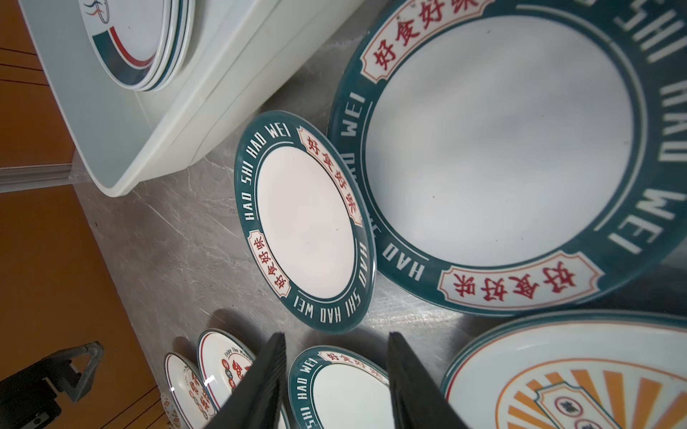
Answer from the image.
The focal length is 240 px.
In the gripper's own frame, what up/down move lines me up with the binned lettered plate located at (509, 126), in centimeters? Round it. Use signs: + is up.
7
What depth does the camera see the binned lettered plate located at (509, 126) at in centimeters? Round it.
13
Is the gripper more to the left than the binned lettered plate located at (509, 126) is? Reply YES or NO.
YES
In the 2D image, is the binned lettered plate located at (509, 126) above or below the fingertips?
above
